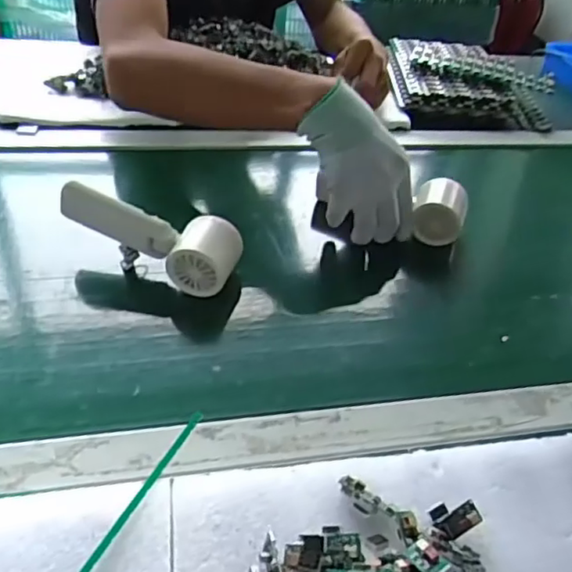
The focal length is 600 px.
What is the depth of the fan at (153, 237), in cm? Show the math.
Opposite edges: (60, 209), (242, 254)
Real size ≈ 17.3 cm
Apparent size = √((242 - 60)² + (254 - 209)²) = 187 px
Depth = focal length × real size / apparent size = 600 × 17.3 / 187 = 55.5 cm
